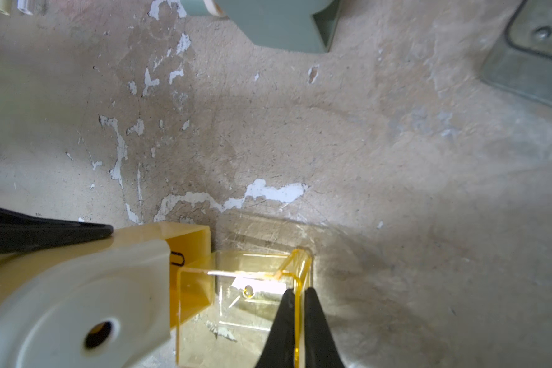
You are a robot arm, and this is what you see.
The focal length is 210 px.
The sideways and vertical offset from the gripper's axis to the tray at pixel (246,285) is 32 millimetres left and 24 millimetres down.
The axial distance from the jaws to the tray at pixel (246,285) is 26 millimetres.
